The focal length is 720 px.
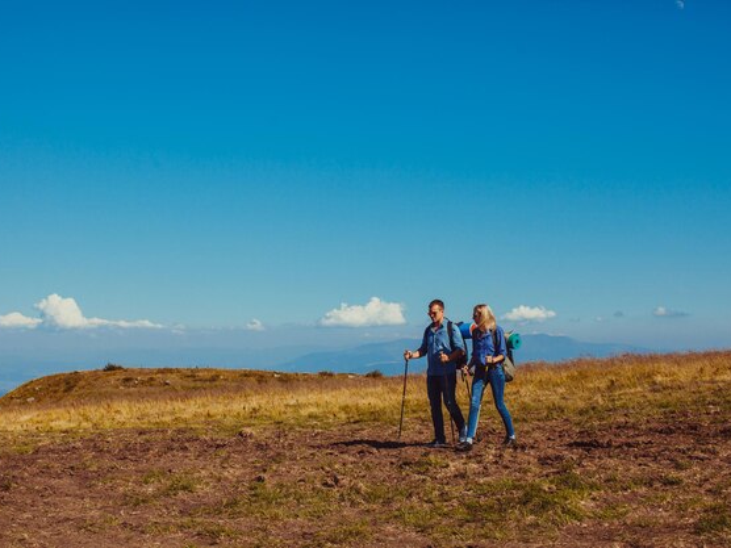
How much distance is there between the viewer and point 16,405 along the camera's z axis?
38.3m

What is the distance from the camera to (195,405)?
27.5 meters

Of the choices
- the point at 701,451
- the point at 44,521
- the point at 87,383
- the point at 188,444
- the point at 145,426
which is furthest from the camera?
the point at 87,383

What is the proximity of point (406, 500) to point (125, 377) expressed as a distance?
35.0 metres

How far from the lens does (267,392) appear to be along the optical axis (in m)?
33.1

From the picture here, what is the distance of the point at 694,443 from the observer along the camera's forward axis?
45.6ft

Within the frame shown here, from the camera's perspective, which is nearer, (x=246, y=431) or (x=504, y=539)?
(x=504, y=539)

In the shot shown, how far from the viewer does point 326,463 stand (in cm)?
1375

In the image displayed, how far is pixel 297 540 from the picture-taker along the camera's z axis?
912 cm

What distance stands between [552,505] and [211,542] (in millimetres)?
4621

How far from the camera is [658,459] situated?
12.5 m

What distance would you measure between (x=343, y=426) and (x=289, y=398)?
873 cm

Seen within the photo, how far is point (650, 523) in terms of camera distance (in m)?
9.07

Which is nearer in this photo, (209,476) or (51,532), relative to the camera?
(51,532)

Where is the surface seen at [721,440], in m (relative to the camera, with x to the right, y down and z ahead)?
(6.86, 3.23, 14.04)

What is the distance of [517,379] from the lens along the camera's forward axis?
2823 cm

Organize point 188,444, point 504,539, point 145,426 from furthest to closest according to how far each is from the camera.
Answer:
point 145,426 > point 188,444 > point 504,539

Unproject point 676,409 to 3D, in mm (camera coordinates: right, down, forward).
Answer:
(8074, 3524, 18869)

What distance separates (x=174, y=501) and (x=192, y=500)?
29cm

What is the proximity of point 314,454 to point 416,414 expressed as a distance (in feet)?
23.0

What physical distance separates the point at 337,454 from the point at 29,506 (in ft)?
19.1

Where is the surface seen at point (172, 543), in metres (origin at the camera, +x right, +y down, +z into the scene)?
(-2.49, 3.49, 9.26)
